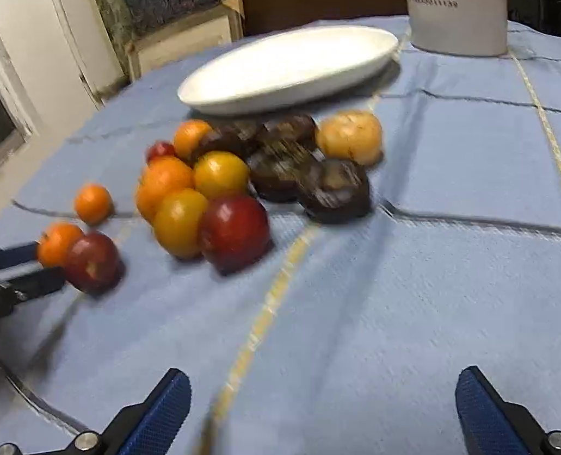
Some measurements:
Between point (313, 299) and point (369, 346), the object deeper in the scene is point (313, 299).
Between point (310, 453) and point (420, 281), the object deeper in the scene is point (420, 281).
Between point (85, 39) and point (547, 281), the object deeper in the scene is point (85, 39).
